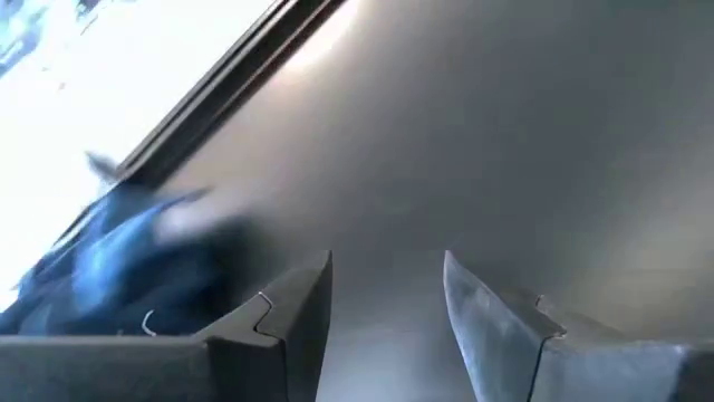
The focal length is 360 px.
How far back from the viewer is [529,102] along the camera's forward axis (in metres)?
0.209

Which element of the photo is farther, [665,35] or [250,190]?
[250,190]

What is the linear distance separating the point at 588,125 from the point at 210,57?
0.933 ft

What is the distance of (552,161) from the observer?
0.194m

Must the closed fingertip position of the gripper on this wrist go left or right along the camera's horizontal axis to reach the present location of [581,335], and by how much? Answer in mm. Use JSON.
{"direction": "right", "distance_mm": 27}

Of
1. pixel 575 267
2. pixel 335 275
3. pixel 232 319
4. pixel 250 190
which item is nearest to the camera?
pixel 232 319

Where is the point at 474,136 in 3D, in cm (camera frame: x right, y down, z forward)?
(6.8, -4.0, 21.4)

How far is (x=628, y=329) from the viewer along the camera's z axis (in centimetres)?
15.9

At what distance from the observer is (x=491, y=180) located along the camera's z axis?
202 mm

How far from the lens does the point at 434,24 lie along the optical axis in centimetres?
25.2

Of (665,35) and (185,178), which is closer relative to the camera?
(665,35)

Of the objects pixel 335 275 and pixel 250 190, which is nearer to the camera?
pixel 335 275

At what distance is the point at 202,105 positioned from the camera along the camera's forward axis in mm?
300

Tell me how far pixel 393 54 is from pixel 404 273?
15.5 centimetres

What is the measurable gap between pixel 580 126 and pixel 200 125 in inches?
10.94

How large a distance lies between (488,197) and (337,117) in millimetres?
117

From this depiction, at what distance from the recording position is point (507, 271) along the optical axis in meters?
0.184

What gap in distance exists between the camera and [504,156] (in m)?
0.204

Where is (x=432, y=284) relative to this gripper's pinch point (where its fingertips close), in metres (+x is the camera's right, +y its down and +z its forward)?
(0.029, 0.024, 0.086)

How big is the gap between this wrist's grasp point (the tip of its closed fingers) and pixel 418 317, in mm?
95

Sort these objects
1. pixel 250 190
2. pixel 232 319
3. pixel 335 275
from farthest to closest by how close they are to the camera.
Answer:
pixel 250 190
pixel 335 275
pixel 232 319

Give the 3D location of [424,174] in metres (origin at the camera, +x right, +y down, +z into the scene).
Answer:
(0.039, -0.018, 0.218)

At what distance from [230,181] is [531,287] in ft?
0.696

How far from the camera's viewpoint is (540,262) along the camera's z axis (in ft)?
0.589

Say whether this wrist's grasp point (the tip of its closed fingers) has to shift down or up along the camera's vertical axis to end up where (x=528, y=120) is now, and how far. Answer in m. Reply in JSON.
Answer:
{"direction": "up", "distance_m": 0.067}

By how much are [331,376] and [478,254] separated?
104 millimetres

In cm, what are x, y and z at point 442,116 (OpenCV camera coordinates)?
(5.2, -5.5, 22.6)
